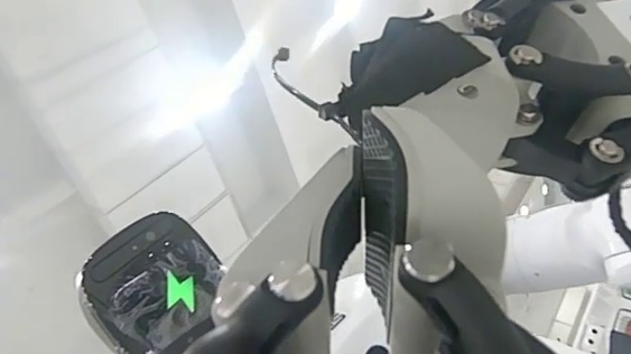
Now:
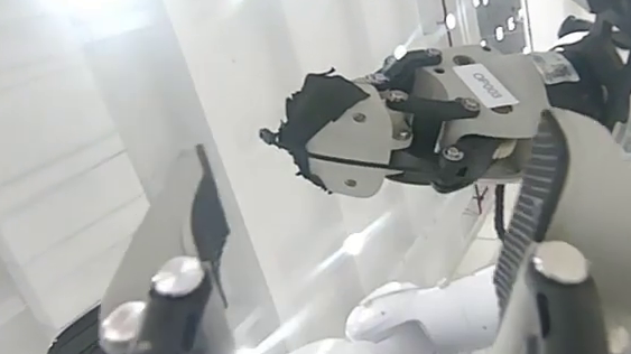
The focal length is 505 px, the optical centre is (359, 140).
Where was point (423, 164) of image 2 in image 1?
[551, 159]
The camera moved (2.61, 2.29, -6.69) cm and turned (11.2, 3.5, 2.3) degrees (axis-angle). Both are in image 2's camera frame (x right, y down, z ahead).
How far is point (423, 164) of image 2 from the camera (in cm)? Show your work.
In image 1: (551, 159)
Lens distortion: small
With the camera's turn undone = (551, 159) rotated by (-11.2, -3.5, -2.3) degrees = (523, 251)
Disparity in x = 523 - 423 = 100 px
Pixels from centre = 523 - 359 = 164 px
Depth = (focal length * move right - pixels from centre * move ahead) / disparity = (505 * 2.61 - 164 * (-6.69)) / 100 = (1318.05 - (-1097.16)) / 100 = 2415.21 / 100 = 24.2 cm
